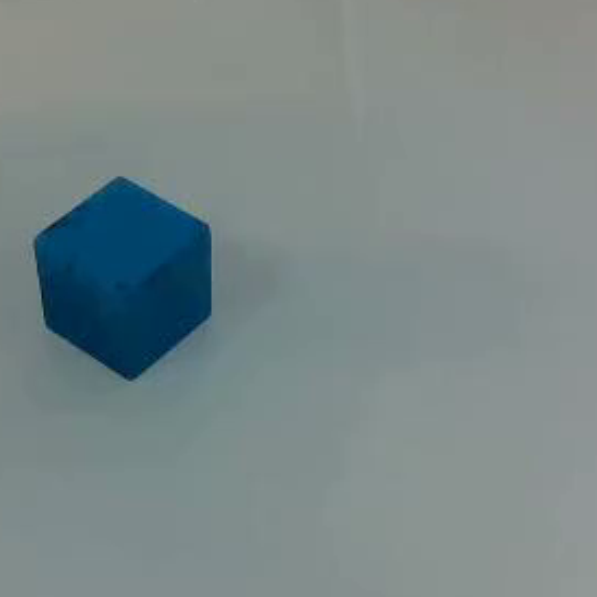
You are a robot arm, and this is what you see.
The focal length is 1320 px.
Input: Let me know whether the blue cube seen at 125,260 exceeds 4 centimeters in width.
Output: yes
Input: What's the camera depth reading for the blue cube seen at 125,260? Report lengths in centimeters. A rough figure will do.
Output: Close to 50 centimeters.
